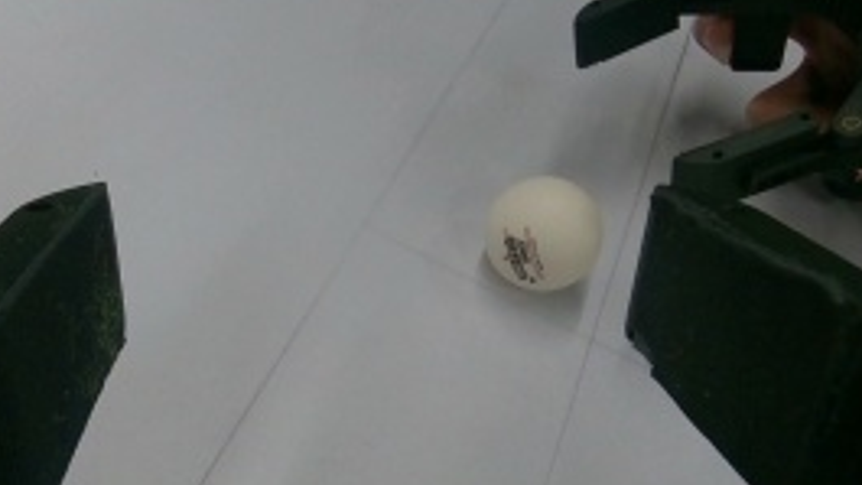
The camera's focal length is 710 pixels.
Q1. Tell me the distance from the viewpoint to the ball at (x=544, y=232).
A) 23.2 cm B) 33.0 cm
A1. A

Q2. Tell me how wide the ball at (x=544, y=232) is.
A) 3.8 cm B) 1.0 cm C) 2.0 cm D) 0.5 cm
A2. A

